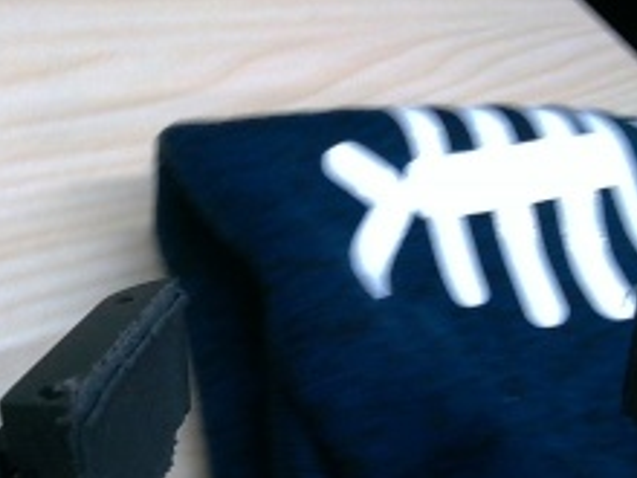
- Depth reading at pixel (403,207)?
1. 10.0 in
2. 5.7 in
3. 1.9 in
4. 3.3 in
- 2. 5.7 in
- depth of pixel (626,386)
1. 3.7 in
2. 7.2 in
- 1. 3.7 in
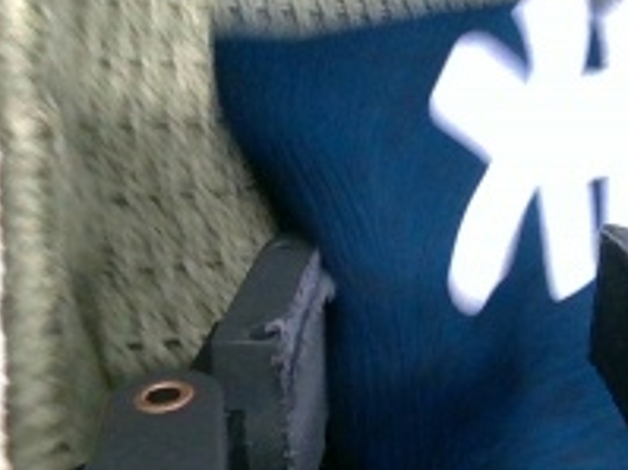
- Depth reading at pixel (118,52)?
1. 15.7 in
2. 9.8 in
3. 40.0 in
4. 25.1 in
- 2. 9.8 in
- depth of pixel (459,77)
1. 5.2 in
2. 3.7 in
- 1. 5.2 in
